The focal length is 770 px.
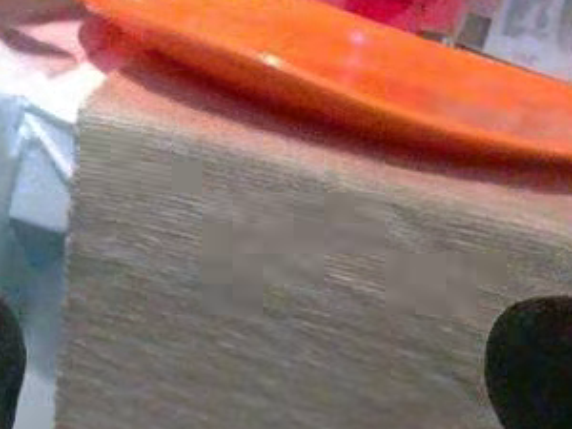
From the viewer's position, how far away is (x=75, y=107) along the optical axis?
0.627ft

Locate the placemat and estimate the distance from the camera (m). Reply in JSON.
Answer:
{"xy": [355, 302], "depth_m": 0.199}

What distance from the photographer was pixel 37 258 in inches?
8.10

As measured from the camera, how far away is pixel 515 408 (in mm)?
99

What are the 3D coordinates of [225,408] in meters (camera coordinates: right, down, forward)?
(-0.017, 0.056, 0.217)

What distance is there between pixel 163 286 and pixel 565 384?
0.132m

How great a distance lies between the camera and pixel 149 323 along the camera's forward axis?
0.208m

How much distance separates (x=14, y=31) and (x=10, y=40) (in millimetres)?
13

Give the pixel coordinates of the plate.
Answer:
[391,65]

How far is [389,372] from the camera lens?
207 mm

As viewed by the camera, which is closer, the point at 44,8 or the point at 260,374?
the point at 260,374

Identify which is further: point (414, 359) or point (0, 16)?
point (0, 16)

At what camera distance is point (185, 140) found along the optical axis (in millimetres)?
190

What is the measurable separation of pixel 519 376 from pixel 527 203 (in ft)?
0.373

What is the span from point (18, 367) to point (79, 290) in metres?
0.115

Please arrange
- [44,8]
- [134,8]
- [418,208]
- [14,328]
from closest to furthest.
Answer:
[14,328] < [418,208] < [134,8] < [44,8]

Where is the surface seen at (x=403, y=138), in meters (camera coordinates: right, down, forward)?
(0.030, -0.019, 0.205)

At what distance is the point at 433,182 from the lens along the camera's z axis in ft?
0.654

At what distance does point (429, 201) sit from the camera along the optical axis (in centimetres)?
19.1
